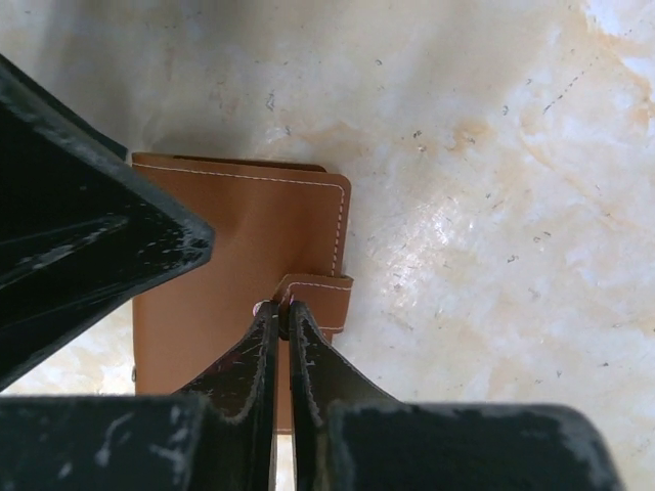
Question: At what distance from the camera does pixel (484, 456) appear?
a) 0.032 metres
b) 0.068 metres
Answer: a

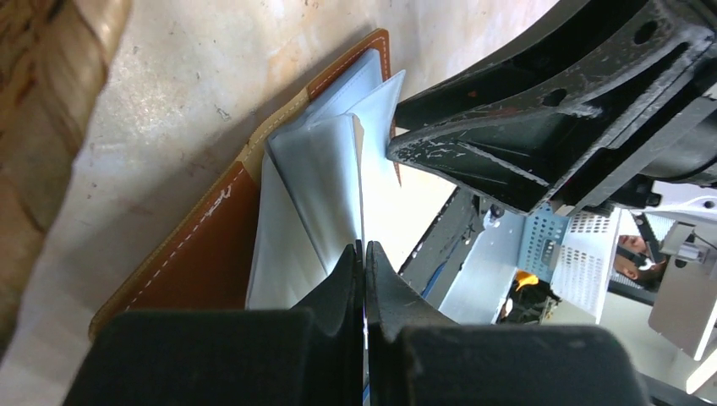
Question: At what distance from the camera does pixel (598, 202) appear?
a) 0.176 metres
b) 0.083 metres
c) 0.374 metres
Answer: a

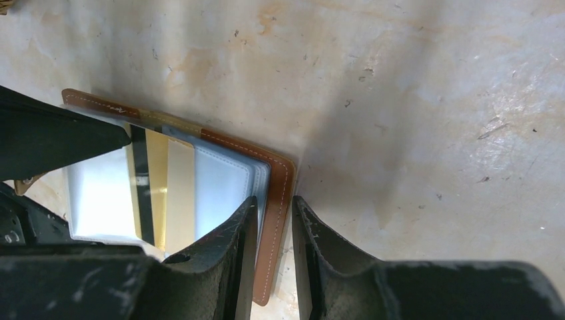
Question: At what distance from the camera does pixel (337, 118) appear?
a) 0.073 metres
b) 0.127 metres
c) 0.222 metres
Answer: b

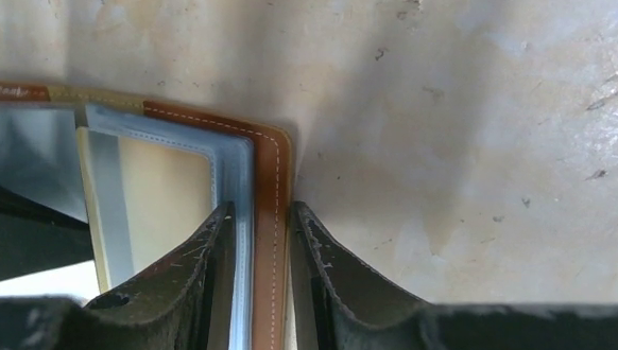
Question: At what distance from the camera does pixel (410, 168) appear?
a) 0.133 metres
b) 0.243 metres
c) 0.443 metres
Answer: a

